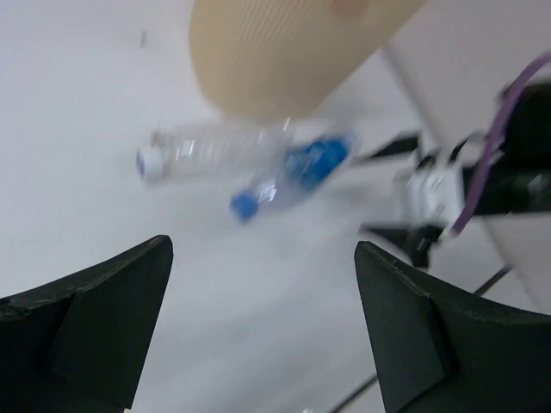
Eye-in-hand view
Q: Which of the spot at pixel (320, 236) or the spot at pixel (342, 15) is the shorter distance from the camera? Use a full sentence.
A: In the depth comparison of the spot at pixel (320, 236) and the spot at pixel (342, 15), the closer one is the spot at pixel (342, 15).
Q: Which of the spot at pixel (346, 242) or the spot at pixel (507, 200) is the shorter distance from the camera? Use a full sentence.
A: In the depth comparison of the spot at pixel (346, 242) and the spot at pixel (507, 200), the closer one is the spot at pixel (507, 200).
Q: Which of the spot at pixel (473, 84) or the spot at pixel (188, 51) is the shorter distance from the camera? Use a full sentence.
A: In the depth comparison of the spot at pixel (473, 84) and the spot at pixel (188, 51), the closer one is the spot at pixel (188, 51).
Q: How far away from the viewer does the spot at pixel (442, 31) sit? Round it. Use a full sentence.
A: Looking through the camera, the spot at pixel (442, 31) is about 26 in away.
